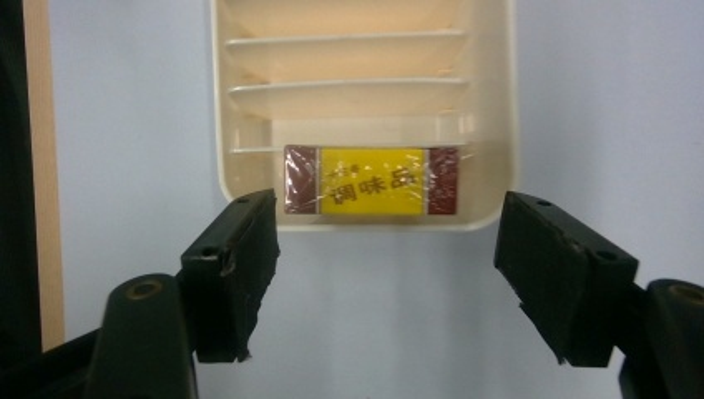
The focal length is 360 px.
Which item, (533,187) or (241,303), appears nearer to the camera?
(241,303)

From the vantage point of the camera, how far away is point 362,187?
0.120 metres

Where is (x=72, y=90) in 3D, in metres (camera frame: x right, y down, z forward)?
(-0.191, -0.074, 0.244)

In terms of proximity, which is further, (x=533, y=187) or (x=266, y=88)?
(x=533, y=187)

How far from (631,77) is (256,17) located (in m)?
0.245

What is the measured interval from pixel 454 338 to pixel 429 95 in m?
0.165

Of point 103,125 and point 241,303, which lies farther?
point 103,125

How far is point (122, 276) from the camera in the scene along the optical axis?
24.9 cm

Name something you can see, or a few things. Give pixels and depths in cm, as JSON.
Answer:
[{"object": "box", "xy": [372, 180], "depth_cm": 12.0}, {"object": "tray wall", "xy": [508, 125], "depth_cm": 15.3}]

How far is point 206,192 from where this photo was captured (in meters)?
0.247

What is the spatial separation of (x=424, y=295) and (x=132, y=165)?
22.0 cm

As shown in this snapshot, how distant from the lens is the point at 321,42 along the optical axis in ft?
0.589

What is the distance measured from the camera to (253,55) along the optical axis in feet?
0.617

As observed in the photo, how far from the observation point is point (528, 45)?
24.1cm

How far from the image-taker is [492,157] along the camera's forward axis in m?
0.168

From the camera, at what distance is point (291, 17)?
185mm

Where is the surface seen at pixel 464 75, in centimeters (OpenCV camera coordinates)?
(6.0, -6.5, 19.1)

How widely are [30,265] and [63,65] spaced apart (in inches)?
6.69
